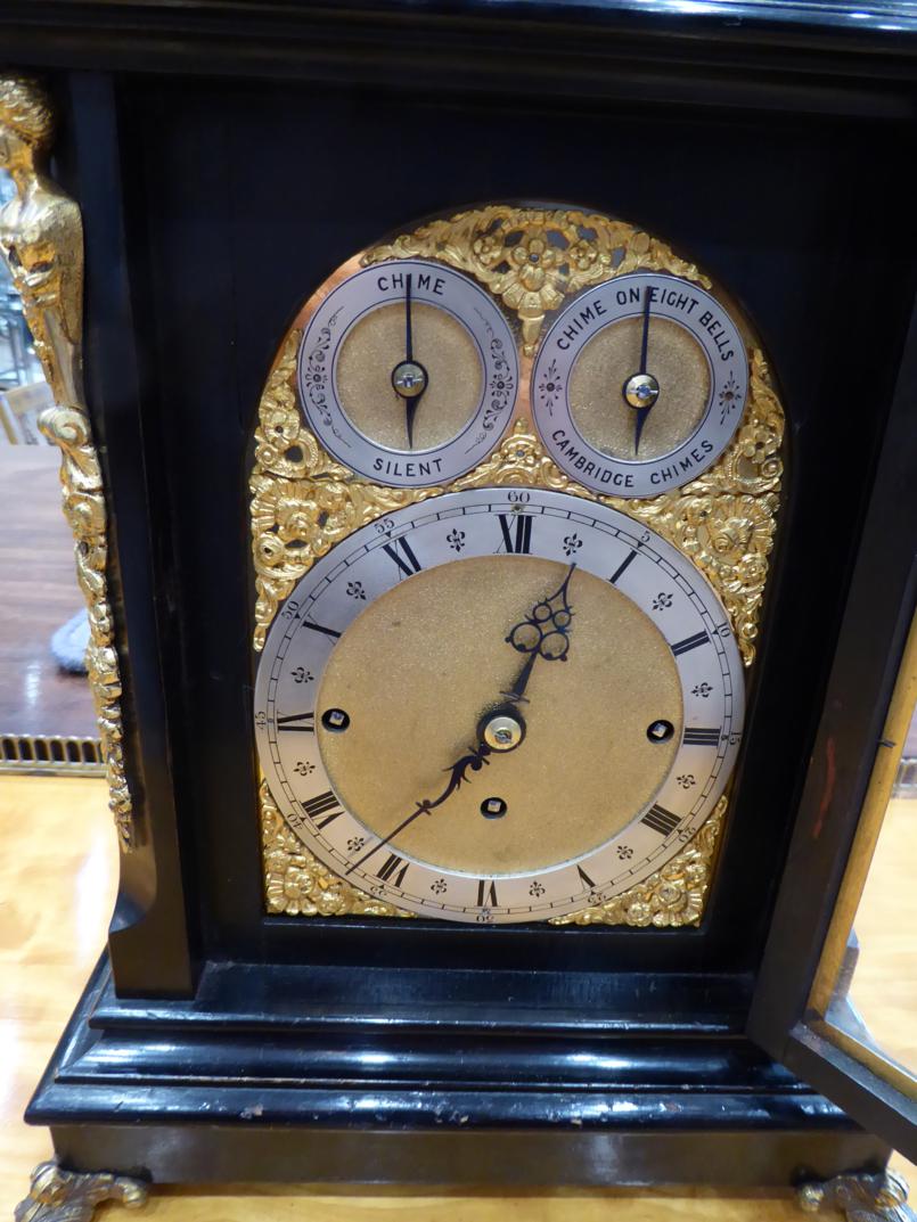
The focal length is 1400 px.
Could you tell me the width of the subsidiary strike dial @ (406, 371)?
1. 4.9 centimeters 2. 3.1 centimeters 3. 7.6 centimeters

3

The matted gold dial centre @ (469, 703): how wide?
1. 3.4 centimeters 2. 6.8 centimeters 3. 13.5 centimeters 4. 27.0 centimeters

3

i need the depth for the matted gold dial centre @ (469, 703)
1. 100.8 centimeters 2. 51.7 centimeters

2

